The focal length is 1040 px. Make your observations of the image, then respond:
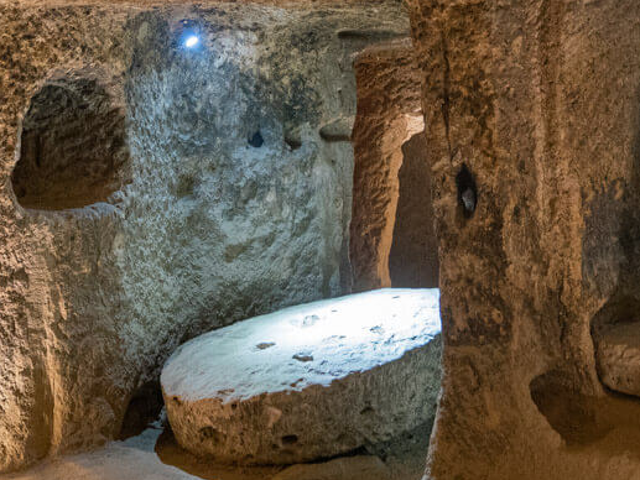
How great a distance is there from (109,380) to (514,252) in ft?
7.32

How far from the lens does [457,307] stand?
3.75 meters

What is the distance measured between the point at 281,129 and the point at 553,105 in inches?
99.4

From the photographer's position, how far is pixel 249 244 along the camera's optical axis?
574 centimetres

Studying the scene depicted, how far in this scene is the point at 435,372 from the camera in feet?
16.7

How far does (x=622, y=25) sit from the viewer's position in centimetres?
353

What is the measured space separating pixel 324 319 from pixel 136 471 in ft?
4.87

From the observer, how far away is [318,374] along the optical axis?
482cm

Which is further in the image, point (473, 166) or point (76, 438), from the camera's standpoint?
point (76, 438)

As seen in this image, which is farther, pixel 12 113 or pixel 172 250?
pixel 172 250

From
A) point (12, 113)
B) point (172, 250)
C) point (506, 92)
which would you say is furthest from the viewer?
point (172, 250)

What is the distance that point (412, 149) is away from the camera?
33.9 feet

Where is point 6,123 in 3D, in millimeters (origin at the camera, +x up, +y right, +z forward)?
(503, -1348, 4376)

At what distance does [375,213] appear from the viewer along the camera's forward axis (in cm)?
792

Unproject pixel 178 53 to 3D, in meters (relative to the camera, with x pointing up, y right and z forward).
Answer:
(0.95, -0.72, 5.24)

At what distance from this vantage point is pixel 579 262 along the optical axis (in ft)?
11.6

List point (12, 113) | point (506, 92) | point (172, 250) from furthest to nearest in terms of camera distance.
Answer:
point (172, 250)
point (12, 113)
point (506, 92)

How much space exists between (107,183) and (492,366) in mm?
2150

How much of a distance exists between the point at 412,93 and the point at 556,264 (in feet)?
12.6

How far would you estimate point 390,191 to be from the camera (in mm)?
7869

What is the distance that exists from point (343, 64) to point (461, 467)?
10.00 ft

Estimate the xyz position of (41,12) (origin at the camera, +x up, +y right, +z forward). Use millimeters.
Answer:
(990, -1214, 4420)

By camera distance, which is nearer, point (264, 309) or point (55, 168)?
point (55, 168)
